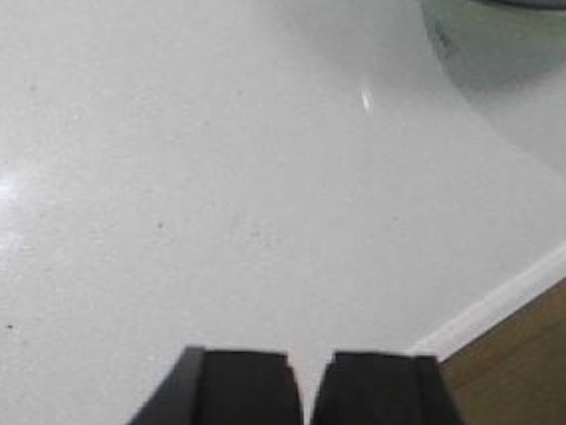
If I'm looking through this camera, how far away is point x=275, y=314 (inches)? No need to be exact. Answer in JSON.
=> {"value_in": 13}
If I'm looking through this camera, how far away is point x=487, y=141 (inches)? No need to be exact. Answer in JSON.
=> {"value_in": 14}
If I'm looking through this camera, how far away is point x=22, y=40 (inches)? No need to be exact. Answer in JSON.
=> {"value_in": 15}
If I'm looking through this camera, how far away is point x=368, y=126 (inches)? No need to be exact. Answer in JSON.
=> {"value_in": 14}
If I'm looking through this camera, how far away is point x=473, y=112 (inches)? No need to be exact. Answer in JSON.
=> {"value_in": 14}
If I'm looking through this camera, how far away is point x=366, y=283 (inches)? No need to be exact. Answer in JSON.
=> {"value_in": 13}
